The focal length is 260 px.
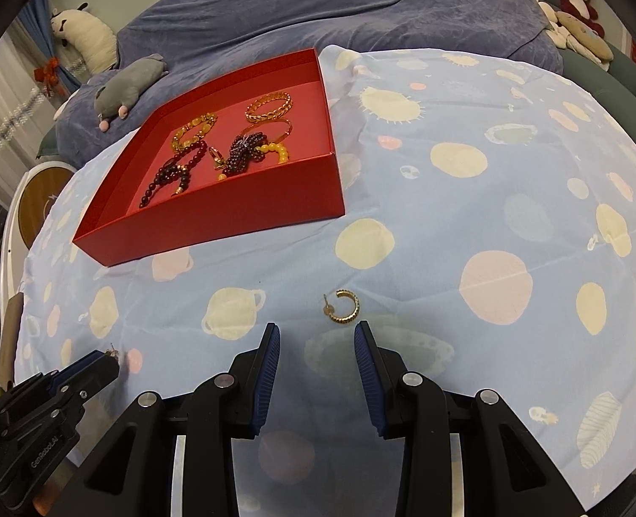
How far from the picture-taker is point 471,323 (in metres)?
0.113

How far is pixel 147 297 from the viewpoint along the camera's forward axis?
16.9 centimetres

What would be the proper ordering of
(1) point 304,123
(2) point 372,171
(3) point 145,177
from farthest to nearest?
(3) point 145,177, (1) point 304,123, (2) point 372,171

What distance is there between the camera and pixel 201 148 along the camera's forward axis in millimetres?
248

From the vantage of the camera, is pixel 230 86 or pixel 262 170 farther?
pixel 230 86

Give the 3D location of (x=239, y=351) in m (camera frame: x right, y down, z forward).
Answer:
(-0.043, 0.051, 0.134)

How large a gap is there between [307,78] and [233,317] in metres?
0.296

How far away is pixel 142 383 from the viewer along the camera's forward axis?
0.442 ft

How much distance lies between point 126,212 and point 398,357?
0.298 m

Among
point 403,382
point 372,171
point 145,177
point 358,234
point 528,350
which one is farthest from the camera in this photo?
point 145,177

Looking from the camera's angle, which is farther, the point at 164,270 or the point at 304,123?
the point at 304,123

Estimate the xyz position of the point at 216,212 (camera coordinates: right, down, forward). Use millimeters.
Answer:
(-62, -29, 151)

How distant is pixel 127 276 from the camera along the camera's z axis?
186 millimetres

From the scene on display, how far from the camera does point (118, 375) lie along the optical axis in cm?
14.1

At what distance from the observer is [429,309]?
4.84 inches

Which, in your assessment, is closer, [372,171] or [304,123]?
[372,171]

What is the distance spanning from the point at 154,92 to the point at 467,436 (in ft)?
3.955

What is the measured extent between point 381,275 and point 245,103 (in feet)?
0.958

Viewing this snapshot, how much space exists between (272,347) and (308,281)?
0.164 ft

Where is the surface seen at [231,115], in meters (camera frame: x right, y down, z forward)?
(-0.107, -0.181, 0.283)

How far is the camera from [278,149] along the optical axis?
0.674 ft

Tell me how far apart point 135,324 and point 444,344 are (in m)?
0.205

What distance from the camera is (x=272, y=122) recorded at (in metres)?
0.245
